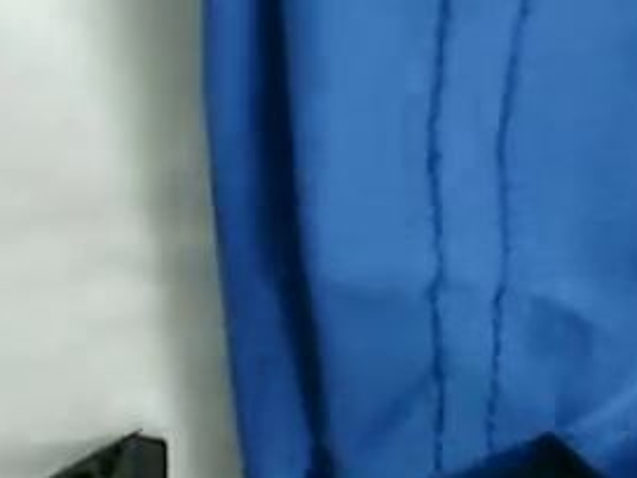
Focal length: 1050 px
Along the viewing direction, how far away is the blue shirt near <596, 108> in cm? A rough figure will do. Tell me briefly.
11 cm from the camera.
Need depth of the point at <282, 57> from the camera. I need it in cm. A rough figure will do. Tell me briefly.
The point at <282, 57> sits about 10 cm away.
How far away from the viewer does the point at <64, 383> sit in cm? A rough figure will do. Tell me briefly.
The camera is 12 cm from the point at <64, 383>.
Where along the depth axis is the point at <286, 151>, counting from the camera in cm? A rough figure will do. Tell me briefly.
About 10 cm from the camera.
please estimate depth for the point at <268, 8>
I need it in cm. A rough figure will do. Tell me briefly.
Roughly 10 cm from the viewpoint.
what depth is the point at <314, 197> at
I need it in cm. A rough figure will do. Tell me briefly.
I'd say 10 cm.
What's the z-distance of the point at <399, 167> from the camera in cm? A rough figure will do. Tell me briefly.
10 cm.
